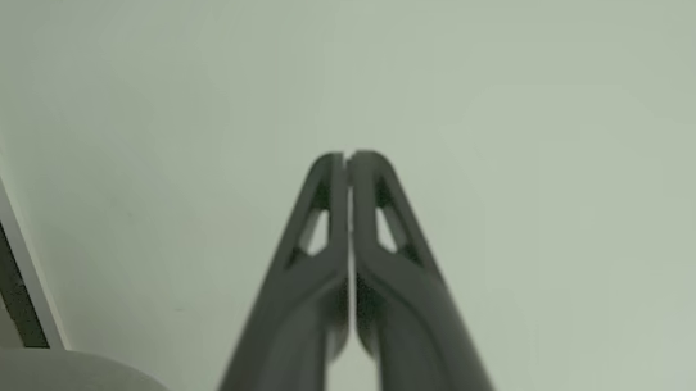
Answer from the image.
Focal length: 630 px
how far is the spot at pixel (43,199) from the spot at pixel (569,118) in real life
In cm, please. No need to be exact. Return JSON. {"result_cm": 67}
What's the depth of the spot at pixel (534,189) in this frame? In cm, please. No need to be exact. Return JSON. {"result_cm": 79}
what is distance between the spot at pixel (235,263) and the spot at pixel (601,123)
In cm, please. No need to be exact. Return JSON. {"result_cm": 51}
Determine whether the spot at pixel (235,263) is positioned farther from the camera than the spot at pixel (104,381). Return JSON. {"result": true}
